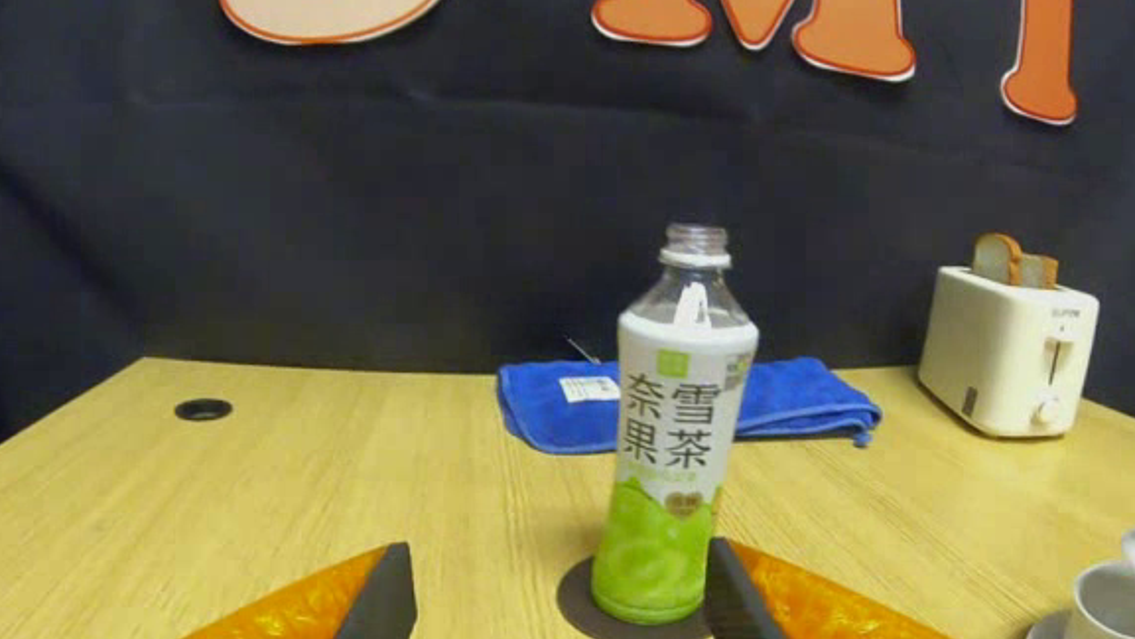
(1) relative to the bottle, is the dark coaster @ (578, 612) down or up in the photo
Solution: down
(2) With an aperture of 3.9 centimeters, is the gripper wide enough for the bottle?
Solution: no
